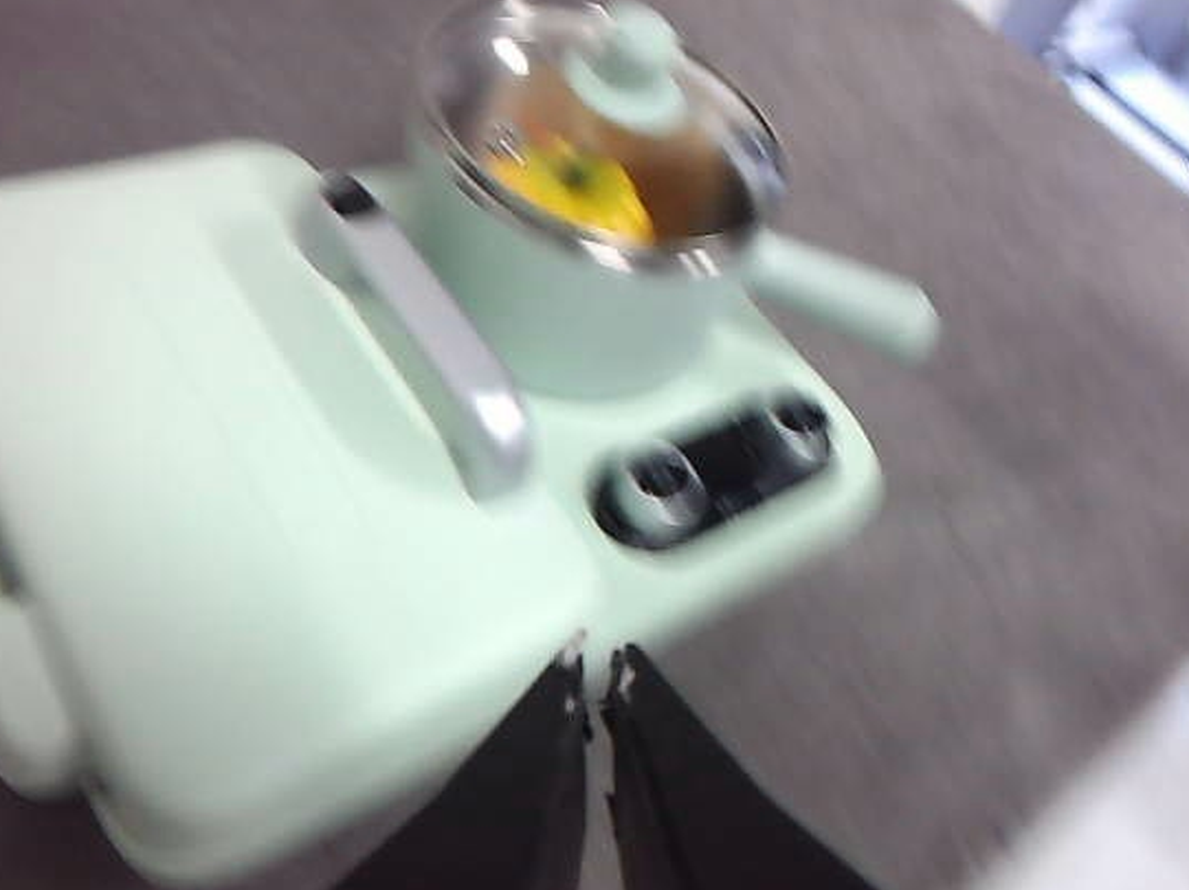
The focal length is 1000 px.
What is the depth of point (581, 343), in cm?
40.4
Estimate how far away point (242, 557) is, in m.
0.315
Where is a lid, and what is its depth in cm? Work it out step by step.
Pixel: (574, 119)
Edge pixels: (429, 38), (769, 208)
Span in pixels = √((769 − 429)² + (208 − 38)²) = 380 px
True span ≈ 15.6 cm
Depth = focal length × true span / span in pixels = 1000 × 15.6 / 380 = 41.1 cm
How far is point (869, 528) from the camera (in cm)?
51.3
